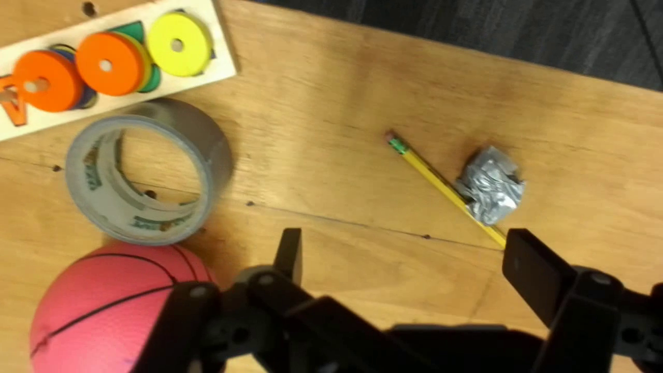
> which one is more distant the ball seen at (109, 316) or the yellow pencil seen at (440, 182)
The yellow pencil
> What distance separates the point at (543, 223) from the camera?
30.3 cm
> Camera-to-point at (615, 25) range?
122.0 cm
> How far off is the point at (637, 170) from whoever took this picture?
28.3 cm
